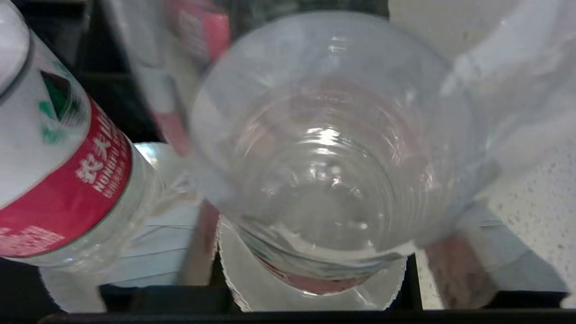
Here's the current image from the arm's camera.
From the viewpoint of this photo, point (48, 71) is 9 centimeters away.
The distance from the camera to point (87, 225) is 11 centimeters.
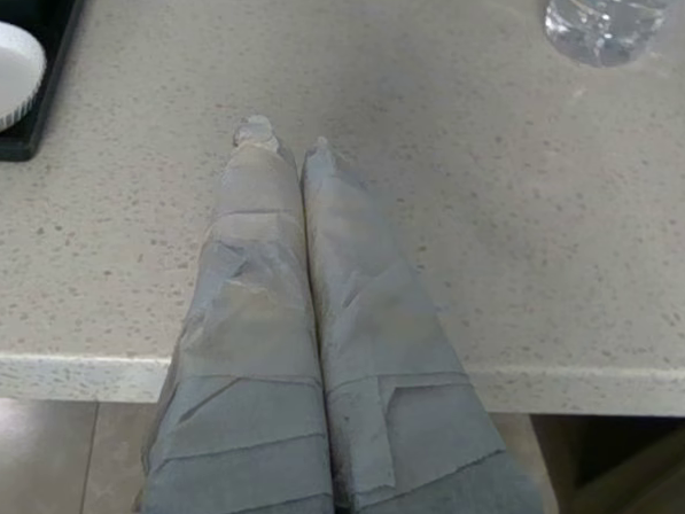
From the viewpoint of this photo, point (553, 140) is 43 centimeters away.
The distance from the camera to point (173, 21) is 46 centimeters.
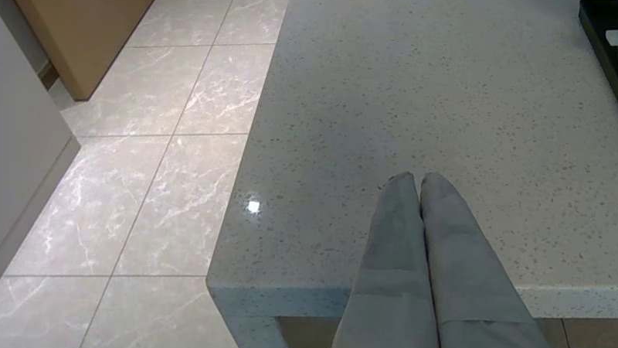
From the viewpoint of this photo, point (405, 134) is 44 centimeters away.
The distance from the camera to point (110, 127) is 196 centimeters.
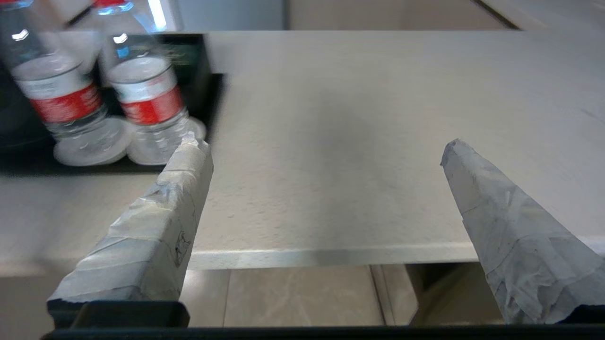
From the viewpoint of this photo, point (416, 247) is 34 centimeters away.
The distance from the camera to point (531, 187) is 38 centimeters.
